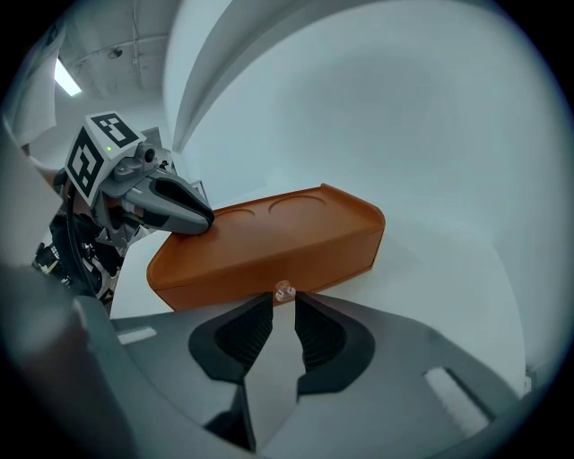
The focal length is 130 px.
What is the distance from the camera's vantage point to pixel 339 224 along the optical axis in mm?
137

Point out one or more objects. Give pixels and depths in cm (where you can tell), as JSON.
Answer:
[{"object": "box", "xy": [268, 251], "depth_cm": 12.3}, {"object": "knob", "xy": [283, 290]}]

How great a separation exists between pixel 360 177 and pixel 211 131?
1080mm

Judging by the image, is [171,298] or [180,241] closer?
[171,298]

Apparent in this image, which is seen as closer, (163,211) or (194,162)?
(163,211)

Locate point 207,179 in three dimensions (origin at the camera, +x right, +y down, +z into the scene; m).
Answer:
(-0.928, -0.560, 1.403)

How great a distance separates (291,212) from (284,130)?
0.42 metres

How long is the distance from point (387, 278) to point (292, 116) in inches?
20.02

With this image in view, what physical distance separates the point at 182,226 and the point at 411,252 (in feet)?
1.16

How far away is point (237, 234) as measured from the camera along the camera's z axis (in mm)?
146

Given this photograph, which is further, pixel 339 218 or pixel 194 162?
pixel 194 162

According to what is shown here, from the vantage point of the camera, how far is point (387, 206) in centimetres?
31.8

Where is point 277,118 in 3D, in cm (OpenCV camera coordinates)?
(-3.5, -39.8, 41.6)

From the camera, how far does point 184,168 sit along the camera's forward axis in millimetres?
2404

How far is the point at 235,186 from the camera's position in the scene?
3.028 feet

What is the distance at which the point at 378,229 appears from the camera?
0.428ft

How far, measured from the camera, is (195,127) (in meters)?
1.02

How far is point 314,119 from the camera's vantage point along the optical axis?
33.7cm
